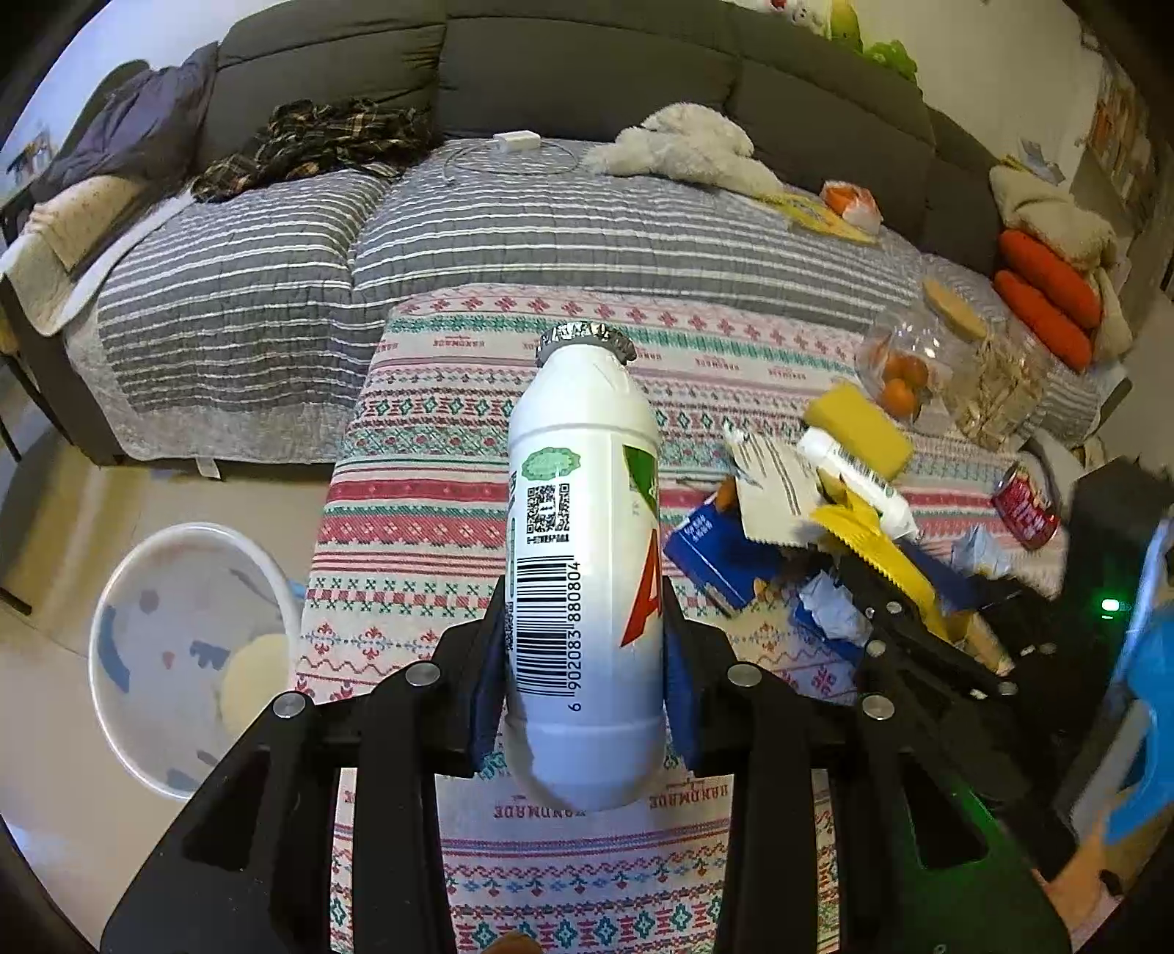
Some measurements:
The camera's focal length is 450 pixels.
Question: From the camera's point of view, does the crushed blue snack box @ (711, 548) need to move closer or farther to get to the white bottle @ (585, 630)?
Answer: Closer.

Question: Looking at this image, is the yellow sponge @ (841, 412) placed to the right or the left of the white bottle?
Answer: Right.

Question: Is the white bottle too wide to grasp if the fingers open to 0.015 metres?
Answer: Yes.

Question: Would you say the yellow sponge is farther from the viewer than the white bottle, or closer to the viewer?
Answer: Farther.

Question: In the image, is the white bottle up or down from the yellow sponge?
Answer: Down.

